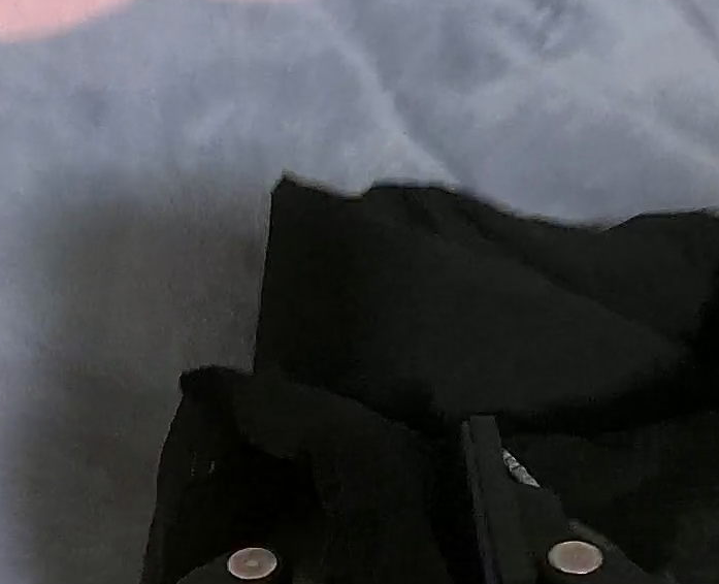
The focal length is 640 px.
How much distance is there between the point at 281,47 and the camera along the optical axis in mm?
210

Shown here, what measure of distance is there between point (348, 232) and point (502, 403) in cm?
6.0

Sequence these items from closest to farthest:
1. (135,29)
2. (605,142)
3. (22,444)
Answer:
(22,444)
(135,29)
(605,142)

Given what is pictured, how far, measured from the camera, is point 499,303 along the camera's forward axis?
0.541ft

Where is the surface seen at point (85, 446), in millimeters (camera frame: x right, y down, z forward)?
(-74, 42, 156)

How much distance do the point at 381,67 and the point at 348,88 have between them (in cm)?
1.7

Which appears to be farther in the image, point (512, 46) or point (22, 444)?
point (512, 46)

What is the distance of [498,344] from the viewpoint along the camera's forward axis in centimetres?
16.1

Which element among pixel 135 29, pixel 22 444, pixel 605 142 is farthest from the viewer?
pixel 605 142

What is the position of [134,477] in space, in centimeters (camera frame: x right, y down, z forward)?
(-6.0, 4.9, 15.5)

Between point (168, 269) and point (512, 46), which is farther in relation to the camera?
point (512, 46)

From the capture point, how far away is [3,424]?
0.514ft

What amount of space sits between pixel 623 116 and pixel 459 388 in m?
0.171

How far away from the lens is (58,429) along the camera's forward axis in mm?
157

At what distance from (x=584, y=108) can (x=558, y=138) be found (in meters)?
0.025

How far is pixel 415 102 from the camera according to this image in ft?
0.710

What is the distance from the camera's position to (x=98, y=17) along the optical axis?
19.5 cm

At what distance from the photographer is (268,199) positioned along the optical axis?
0.190 metres

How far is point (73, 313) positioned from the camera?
0.167 metres

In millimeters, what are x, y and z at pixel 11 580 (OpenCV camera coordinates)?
(-99, 81, 145)

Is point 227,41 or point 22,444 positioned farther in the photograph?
point 227,41

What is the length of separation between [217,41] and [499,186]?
0.112 metres

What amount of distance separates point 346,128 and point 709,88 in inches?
8.64
